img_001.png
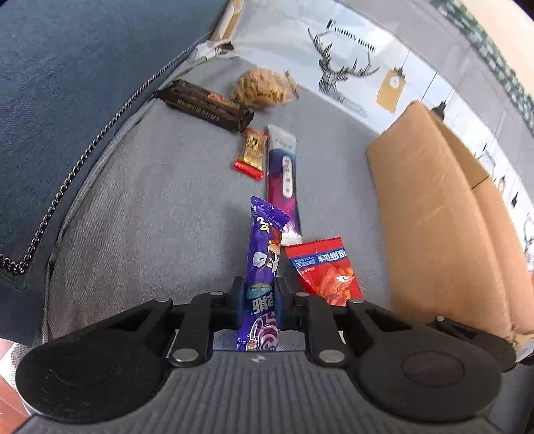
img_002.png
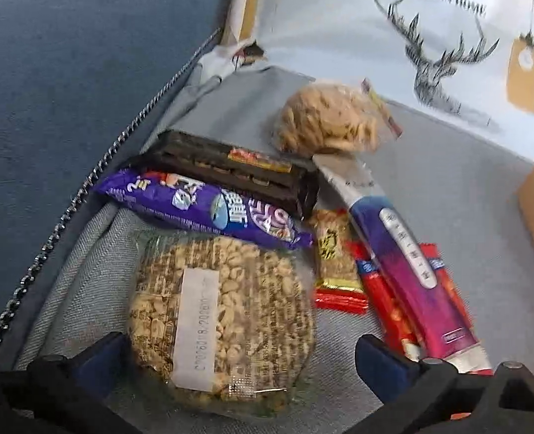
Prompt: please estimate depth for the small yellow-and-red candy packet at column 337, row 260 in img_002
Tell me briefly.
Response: It's about 0.187 meters away.

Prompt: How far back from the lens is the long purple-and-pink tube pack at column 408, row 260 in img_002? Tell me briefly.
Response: Looks like 0.184 meters.

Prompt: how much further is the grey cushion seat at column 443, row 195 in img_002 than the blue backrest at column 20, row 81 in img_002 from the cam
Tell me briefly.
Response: The grey cushion seat at column 443, row 195 in img_002 is farther by 0.152 meters.

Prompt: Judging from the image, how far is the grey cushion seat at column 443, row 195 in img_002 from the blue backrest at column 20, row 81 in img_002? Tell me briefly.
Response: Looks like 0.284 meters.

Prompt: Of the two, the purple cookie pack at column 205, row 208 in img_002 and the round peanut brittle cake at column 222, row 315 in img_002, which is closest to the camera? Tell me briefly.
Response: The round peanut brittle cake, it seems.

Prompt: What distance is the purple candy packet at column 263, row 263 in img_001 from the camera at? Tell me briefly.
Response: Depth: 0.146 meters.

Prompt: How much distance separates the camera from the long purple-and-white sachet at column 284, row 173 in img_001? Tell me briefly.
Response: Roughly 0.247 meters from the viewpoint.

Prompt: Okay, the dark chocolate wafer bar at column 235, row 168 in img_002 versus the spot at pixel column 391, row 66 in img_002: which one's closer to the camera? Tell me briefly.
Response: Closer: the dark chocolate wafer bar at column 235, row 168 in img_002

